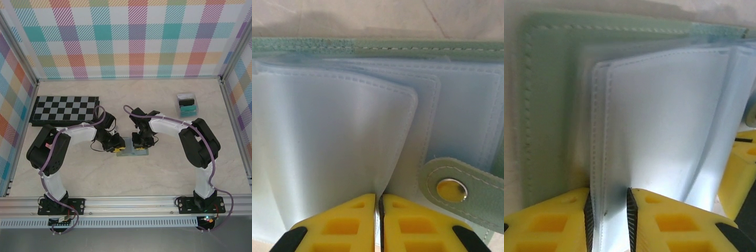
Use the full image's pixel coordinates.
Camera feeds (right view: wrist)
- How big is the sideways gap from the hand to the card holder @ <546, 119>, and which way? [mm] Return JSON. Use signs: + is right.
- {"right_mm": -20}
